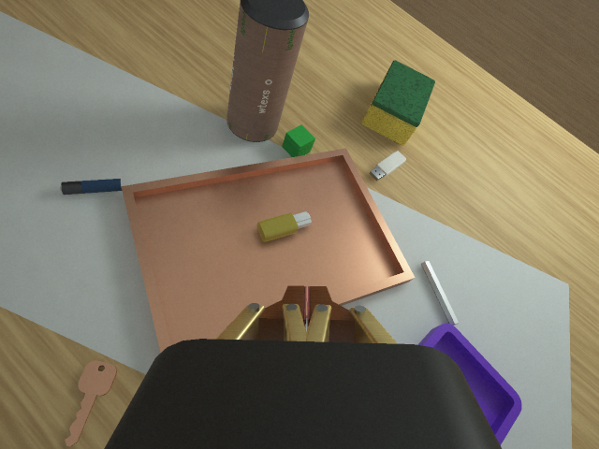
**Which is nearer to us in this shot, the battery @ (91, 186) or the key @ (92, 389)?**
The key

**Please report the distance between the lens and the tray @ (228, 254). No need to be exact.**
32 cm

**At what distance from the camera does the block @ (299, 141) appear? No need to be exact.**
38 cm

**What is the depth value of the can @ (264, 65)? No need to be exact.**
31 cm

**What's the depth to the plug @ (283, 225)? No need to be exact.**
33 cm

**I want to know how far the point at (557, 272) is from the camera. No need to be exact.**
41 cm

